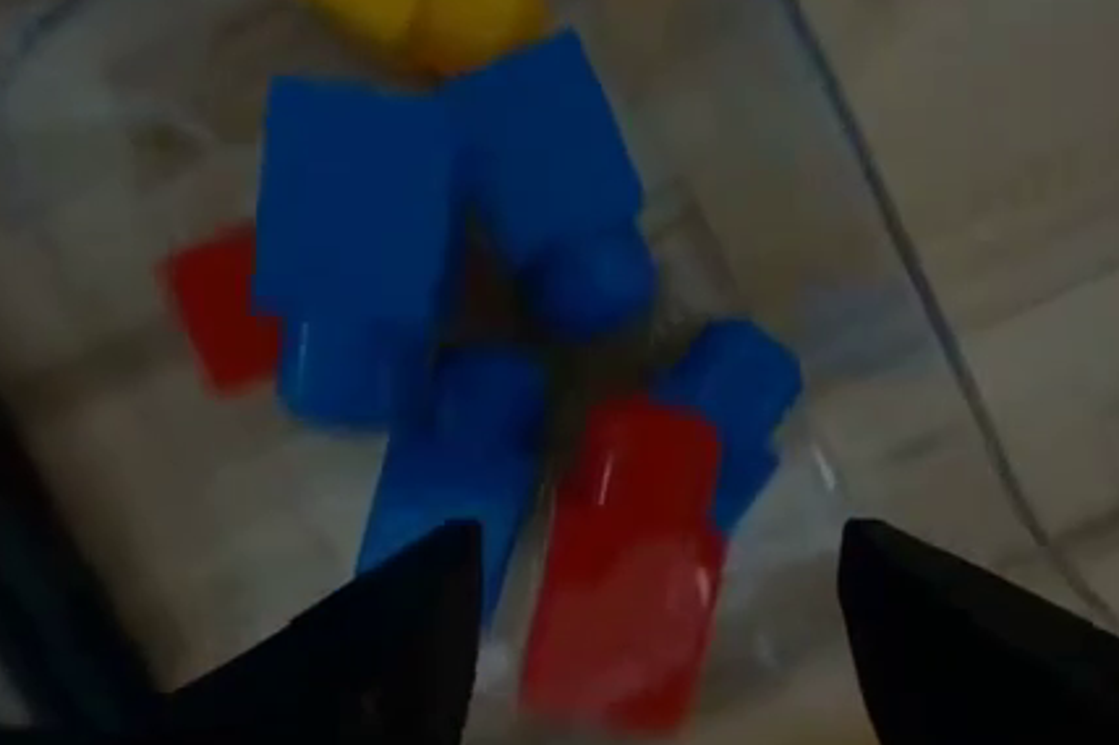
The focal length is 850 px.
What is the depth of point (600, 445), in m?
0.156
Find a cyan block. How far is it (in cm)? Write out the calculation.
Position in the image: (733, 380)
Edge pixels: (667, 372), (774, 455)
Apparent size = sqrt((774 - 667)**2 + (455 - 372)**2) = 135 px
Actual size ~ 3.0 cm
Depth = focal length * actual size / apparent size = 850 * 3.0 / 135 = 18.9 cm
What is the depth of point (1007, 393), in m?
0.217
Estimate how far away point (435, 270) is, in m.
0.144
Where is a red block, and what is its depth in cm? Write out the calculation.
Position in the image: (205, 270)
Edge pixels: (203, 244), (264, 380)
Apparent size = sqrt((264 - 203)**2 + (380 - 244)**2) = 149 px
Actual size ~ 3.0 cm
Depth = focal length * actual size / apparent size = 850 * 3.0 / 149 = 17.1 cm
